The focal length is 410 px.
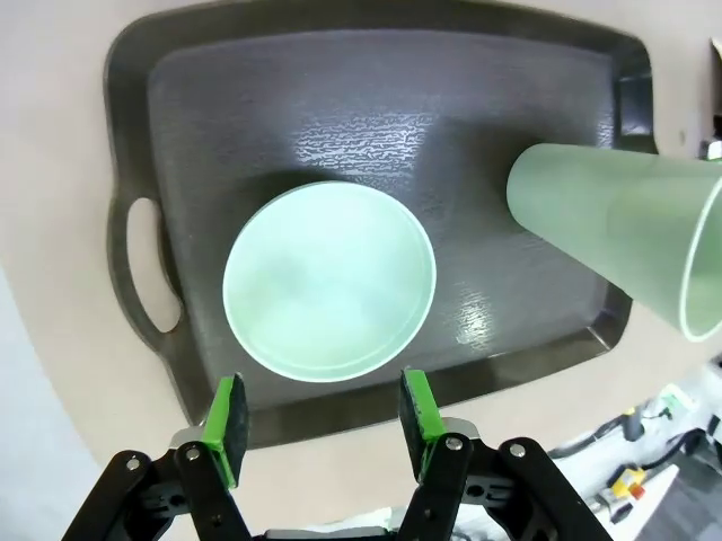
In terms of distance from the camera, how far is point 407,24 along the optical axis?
0.217 meters

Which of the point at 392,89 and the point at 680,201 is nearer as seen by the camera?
the point at 680,201

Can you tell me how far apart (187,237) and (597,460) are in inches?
36.66

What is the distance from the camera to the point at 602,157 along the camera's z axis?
19.3 centimetres

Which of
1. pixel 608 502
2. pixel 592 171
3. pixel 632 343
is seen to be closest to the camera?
pixel 592 171

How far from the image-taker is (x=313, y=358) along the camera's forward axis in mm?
239

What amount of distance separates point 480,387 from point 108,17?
37.5cm

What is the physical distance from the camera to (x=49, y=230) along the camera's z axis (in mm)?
217

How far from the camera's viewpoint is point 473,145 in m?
0.259

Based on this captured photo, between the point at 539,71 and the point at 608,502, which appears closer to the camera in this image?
the point at 539,71

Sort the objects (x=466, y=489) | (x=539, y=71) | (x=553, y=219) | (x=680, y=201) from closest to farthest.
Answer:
(x=466, y=489) < (x=680, y=201) < (x=553, y=219) < (x=539, y=71)

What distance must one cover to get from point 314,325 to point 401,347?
0.183ft

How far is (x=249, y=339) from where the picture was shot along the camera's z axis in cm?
21.7

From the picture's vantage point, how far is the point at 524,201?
10.01 inches

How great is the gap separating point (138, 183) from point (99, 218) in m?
0.043

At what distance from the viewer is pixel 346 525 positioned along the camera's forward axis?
49.6cm

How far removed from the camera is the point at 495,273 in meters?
0.300

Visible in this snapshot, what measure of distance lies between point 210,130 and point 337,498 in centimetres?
34.2

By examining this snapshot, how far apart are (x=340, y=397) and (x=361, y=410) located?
20 mm

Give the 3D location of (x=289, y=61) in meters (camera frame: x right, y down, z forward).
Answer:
(-0.037, -0.127, 0.215)

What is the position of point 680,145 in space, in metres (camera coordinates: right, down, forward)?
(0.340, -0.138, 0.310)

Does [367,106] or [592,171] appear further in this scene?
[367,106]

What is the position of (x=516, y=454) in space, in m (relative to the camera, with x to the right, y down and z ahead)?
(0.044, 0.047, 0.097)
